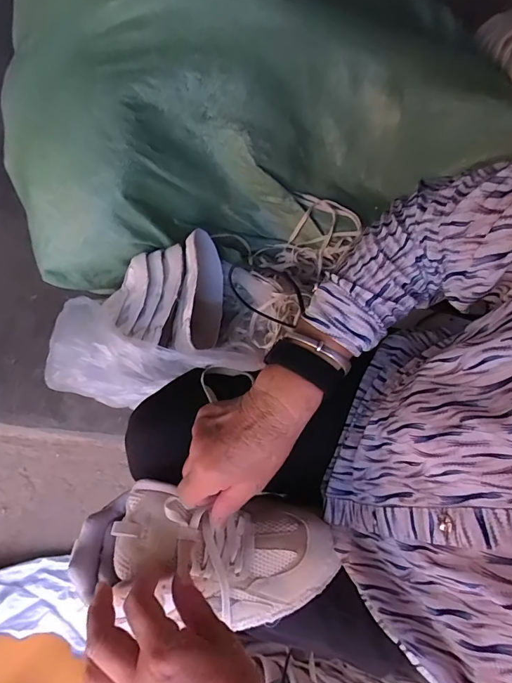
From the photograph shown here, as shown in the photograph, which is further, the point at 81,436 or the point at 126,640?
the point at 81,436

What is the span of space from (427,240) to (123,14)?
0.736 m

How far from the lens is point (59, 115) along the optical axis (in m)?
0.683

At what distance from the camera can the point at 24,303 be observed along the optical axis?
3.002ft

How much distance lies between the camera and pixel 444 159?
2.781 feet

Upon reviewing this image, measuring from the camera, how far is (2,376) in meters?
0.880

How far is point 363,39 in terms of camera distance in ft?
2.589

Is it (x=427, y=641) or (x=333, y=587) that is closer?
(x=427, y=641)

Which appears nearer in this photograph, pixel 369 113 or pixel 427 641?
pixel 427 641

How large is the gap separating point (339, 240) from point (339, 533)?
0.617 m

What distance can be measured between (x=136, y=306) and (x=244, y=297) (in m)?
0.219

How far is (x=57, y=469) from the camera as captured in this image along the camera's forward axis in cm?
82.8

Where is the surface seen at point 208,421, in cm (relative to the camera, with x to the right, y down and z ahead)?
(-4.0, 6.7, 33.5)

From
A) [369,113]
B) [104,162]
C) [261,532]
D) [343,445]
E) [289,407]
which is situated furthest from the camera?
[369,113]

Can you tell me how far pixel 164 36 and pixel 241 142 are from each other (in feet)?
0.657

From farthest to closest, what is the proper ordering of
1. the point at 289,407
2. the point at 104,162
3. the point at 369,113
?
the point at 369,113 → the point at 104,162 → the point at 289,407

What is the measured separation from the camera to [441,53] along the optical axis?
2.823 feet

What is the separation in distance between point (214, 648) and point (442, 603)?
0.157m

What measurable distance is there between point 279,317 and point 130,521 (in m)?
0.492

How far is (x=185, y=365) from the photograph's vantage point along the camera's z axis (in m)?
0.773

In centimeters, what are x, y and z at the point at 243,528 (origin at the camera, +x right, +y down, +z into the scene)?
(-1.2, 17.6, 37.3)

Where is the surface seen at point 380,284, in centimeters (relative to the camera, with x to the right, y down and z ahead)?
(10.0, -4.5, 32.4)

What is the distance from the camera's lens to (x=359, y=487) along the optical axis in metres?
0.367
